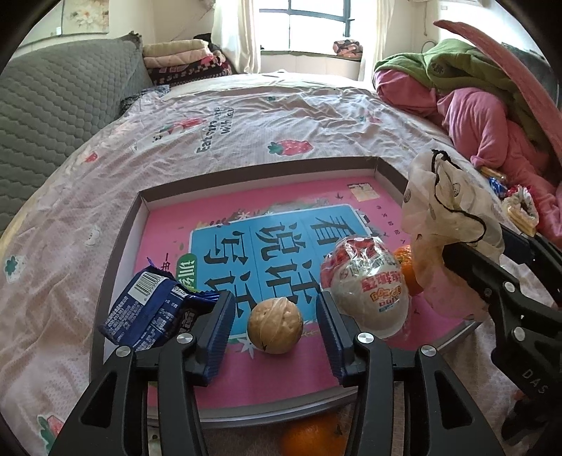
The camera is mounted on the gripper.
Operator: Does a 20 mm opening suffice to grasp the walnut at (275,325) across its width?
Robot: No.
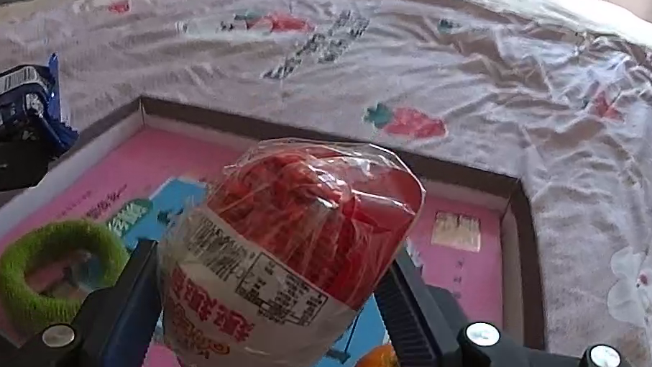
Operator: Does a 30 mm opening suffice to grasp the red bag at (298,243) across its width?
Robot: No.
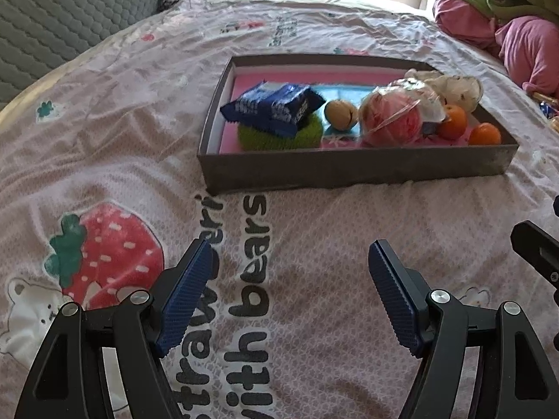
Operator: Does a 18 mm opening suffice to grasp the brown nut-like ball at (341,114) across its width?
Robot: No.
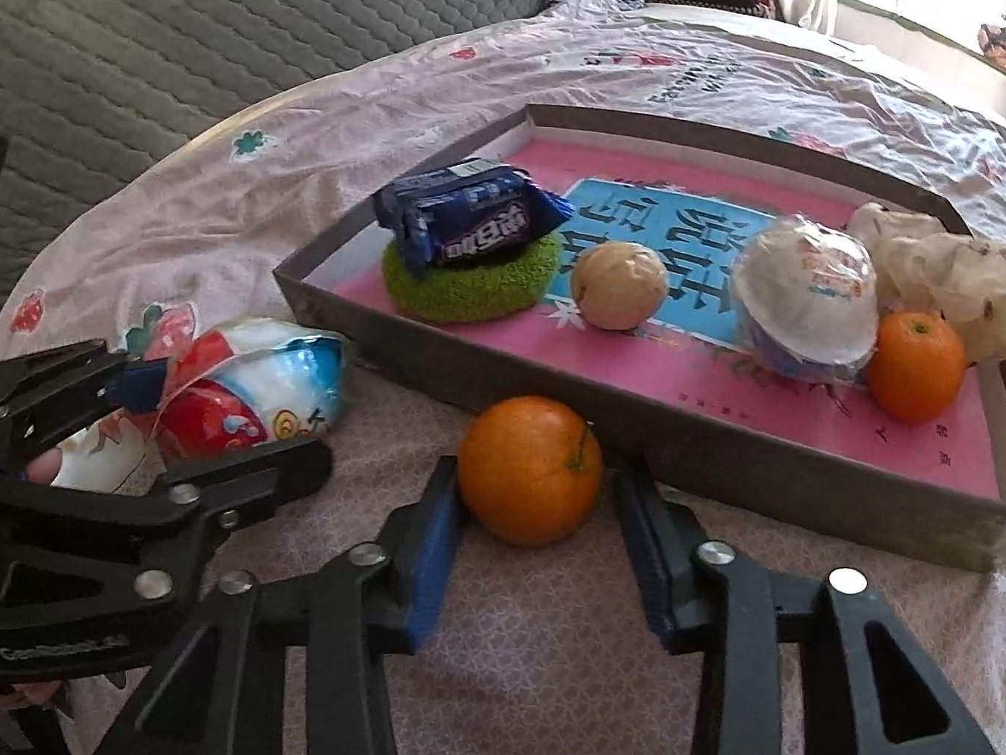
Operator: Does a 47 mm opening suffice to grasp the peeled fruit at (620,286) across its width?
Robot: Yes.
